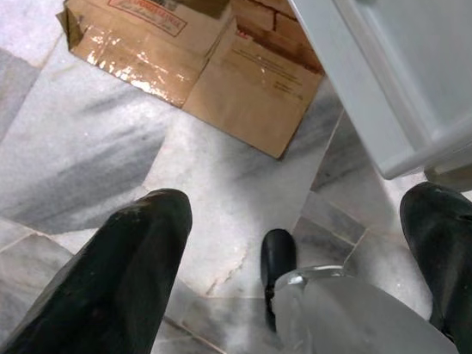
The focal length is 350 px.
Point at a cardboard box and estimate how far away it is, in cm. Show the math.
Pixel: (187, 57)
Edge pixels: (164, 98), (206, 15)
Size in pixels = sqrt((206 - 164)^2 + (98 - 15)^2) = 93 px
Real size: about 19.8 cm
Depth = focal length * real size / size in pixels = 350 * 19.8 / 93 = 74.5 cm
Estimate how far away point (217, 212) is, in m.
0.68
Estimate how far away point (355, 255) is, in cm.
67.0
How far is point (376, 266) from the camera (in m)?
0.67
